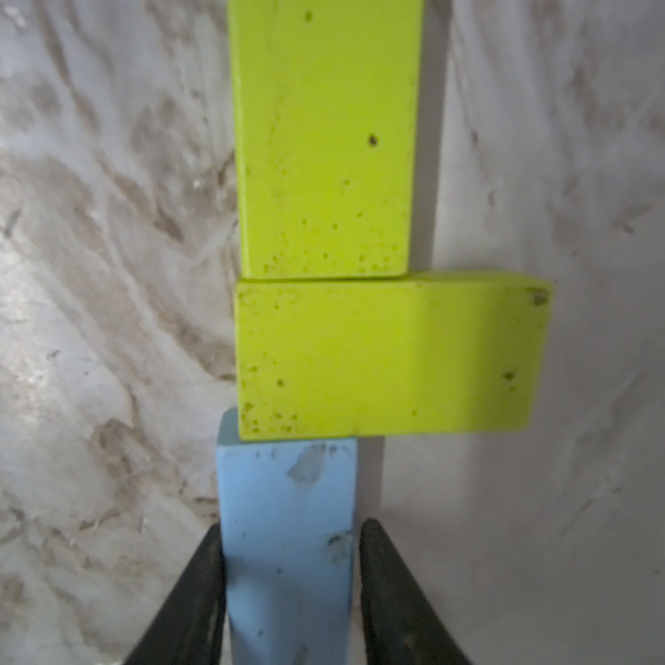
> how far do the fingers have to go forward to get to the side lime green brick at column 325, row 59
Approx. 0.6 centimetres.
